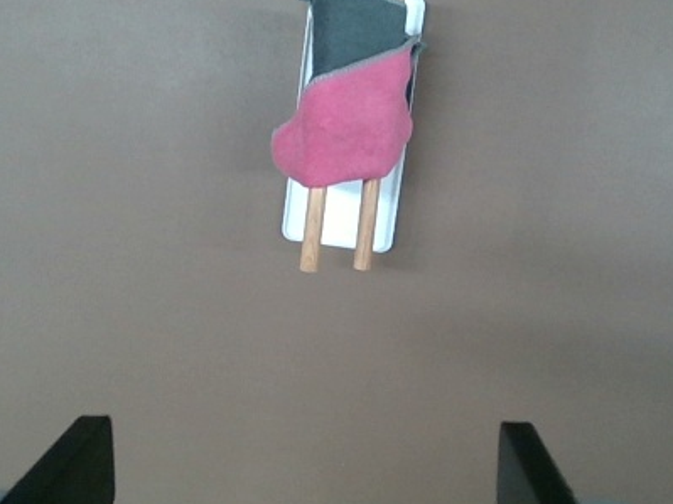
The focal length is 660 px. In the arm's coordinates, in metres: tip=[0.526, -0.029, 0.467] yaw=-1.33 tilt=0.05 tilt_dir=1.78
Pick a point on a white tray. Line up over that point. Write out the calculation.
White tray: pixel (346, 230)
Going straight down, the gripper lands at: (358, 246)
Error right in the picture ≈ -0.012 m
Error up in the picture ≈ 0.009 m
Picture right, in the arm's axes = (cos(yaw), sin(yaw)) = (cos(-1.33), sin(-1.33)) = (0.238, -0.971)
Picture up, in the arm's axes = (-sin(yaw), cos(yaw)) = (0.971, 0.238)
Move = error right · picture right + error up · picture up = -0.012 · (0.238, -0.971) + 0.009 · (0.971, 0.238) = (0.006, 0.014) m
Goal = tip + move = (0.526, -0.029) + (0.006, 0.014) = (0.532, -0.015) m
Distance to move = √(0.006² + 0.014²) = 0.015 m
Lined up already (within 0.02 m)? 0.015 < 0.02, so yes
